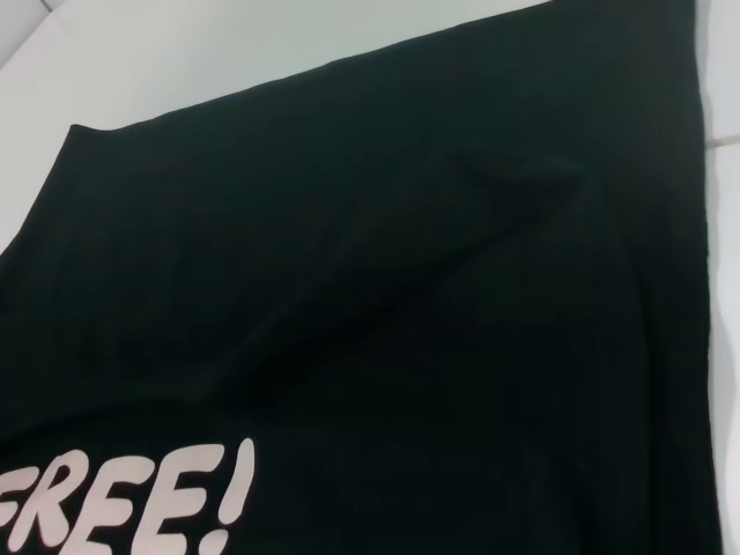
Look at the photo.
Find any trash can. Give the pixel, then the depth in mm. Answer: Not in this picture.
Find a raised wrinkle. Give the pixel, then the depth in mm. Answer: [520, 190], 334 mm
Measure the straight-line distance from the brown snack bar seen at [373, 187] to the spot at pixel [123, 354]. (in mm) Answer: No brown snack bar in this image.
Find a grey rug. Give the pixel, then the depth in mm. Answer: Not in view.
